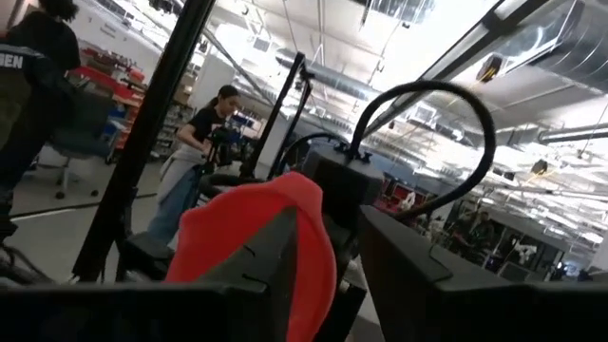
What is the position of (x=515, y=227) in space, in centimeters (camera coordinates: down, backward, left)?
(87.9, -459.9, -323.0)

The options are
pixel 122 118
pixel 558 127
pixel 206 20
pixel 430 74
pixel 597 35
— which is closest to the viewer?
pixel 206 20

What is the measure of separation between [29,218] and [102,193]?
93.1cm

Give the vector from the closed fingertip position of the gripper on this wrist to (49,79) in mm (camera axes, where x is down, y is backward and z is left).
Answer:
(-181, -438, 465)

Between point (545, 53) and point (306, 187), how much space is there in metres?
2.76

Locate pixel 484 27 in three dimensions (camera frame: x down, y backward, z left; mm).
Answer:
(-791, -1685, -1010)

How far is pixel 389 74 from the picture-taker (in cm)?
419.3

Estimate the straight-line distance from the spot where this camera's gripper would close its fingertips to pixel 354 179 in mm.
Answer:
104

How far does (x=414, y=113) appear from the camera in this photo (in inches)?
191.99

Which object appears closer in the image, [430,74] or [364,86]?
[430,74]

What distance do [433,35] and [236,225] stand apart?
11.134ft

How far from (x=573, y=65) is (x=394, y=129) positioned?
2.85 metres

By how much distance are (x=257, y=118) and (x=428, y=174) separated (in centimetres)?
284.7

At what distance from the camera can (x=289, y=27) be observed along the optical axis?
4.13 meters

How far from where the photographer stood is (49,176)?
294.1 cm

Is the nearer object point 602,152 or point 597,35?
point 597,35

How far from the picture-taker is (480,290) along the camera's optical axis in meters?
0.05

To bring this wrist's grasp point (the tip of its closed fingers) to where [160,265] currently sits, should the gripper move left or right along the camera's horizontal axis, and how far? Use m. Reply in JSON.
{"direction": "left", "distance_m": 0.102}

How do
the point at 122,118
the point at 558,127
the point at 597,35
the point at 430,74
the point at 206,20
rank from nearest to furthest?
the point at 206,20 < the point at 597,35 < the point at 430,74 < the point at 122,118 < the point at 558,127

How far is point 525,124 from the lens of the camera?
4.18 m

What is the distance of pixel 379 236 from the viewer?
0.279 feet

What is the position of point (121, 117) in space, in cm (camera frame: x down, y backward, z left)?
(-60.3, -352.5, 209.5)

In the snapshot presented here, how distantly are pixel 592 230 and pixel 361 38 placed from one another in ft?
13.94

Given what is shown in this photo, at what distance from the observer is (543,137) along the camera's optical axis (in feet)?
12.76

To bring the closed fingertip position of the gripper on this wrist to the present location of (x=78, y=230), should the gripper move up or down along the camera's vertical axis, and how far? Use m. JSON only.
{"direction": "down", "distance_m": 0.459}

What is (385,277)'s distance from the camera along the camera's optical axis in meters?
0.08

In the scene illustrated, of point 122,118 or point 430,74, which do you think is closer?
point 430,74
